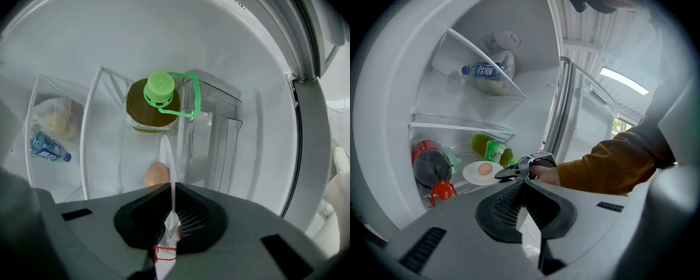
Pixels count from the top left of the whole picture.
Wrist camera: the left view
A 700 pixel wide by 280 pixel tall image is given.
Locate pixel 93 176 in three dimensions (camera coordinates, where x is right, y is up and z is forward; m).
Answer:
(-0.392, -0.176, 0.337)

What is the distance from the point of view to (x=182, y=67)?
0.136m

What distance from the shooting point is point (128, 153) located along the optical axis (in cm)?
39.5

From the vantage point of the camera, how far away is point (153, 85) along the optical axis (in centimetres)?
8.4

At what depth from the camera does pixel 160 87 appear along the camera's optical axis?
0.086m

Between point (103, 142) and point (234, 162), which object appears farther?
point (103, 142)

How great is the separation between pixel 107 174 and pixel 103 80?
1.292ft

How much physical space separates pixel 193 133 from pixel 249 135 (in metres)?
0.136

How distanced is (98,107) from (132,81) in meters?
0.288

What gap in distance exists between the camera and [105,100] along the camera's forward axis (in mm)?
270

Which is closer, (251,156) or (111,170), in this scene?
(251,156)

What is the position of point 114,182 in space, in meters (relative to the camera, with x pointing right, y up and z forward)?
(-0.295, -0.205, 0.369)

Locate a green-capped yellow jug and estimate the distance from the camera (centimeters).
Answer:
(155, 102), 10.7 centimeters

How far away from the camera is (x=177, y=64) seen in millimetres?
130

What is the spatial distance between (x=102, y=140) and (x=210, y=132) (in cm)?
44.8

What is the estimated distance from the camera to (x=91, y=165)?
1.104 feet

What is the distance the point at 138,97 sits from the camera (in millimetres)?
124

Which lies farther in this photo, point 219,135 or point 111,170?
point 111,170
